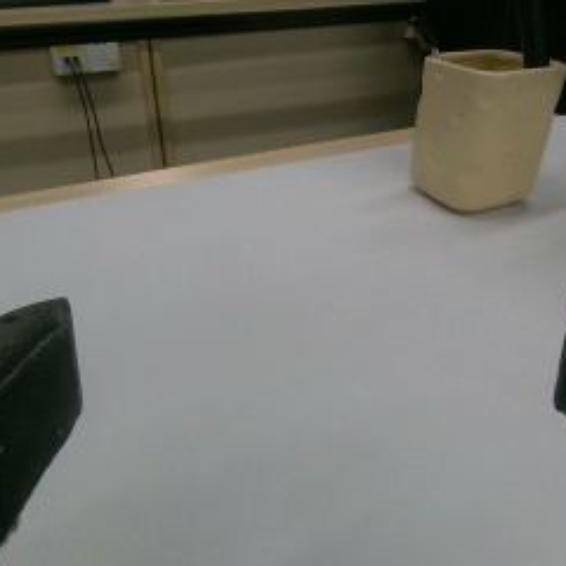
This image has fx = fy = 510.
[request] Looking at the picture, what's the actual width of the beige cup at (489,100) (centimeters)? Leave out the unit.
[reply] 9.6
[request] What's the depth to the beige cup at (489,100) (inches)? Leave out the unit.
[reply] 13.9
